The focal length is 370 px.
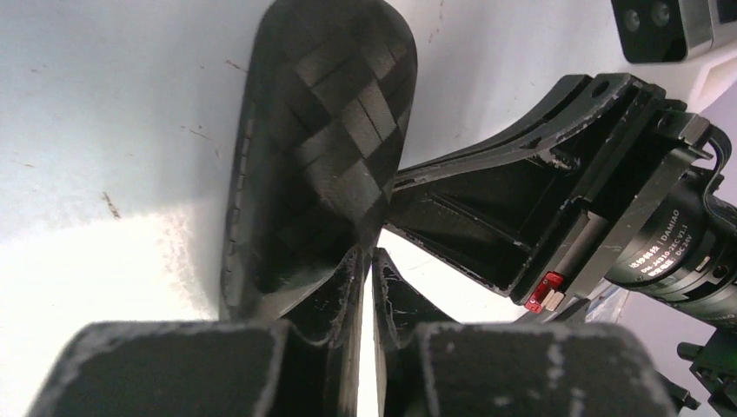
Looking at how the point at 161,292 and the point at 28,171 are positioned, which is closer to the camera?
the point at 28,171

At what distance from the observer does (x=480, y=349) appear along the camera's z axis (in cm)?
3.1

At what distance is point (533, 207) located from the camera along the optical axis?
0.16 meters

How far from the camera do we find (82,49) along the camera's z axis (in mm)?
108

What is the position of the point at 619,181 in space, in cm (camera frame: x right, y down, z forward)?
(9.8, -1.1, 14.6)

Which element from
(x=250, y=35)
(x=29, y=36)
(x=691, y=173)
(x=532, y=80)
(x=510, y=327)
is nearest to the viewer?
(x=510, y=327)

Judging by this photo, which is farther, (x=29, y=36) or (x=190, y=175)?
(x=190, y=175)

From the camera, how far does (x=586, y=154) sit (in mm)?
148

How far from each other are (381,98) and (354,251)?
0.06 meters

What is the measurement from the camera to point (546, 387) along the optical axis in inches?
1.16

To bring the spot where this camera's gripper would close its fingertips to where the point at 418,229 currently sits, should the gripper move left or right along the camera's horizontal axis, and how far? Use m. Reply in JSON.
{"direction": "right", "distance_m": 0.023}

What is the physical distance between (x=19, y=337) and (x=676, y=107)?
0.824 feet

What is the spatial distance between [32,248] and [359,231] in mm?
109

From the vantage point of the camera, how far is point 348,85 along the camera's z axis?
132 mm

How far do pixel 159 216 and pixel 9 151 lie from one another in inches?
1.79

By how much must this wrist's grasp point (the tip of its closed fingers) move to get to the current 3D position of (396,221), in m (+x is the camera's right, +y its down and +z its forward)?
(0.013, -0.012, 0.019)

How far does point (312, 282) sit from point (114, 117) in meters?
0.09

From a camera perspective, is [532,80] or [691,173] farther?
[532,80]

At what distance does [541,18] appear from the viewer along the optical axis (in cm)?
22.6

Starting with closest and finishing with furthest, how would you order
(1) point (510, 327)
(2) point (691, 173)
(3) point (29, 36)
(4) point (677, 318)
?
(1) point (510, 327) → (3) point (29, 36) → (2) point (691, 173) → (4) point (677, 318)

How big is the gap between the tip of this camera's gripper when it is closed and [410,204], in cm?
3.3

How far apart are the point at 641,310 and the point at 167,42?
81.3 centimetres

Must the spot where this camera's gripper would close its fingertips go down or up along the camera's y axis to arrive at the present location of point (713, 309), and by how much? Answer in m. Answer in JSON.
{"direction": "down", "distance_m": 0.028}

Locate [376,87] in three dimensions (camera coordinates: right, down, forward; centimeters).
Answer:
(0.2, -4.5, 13.7)

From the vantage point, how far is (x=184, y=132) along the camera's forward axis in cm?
13.3

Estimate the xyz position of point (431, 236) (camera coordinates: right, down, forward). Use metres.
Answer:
(0.028, 0.012, 0.168)

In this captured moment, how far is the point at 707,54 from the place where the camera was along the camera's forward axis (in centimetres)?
14.8
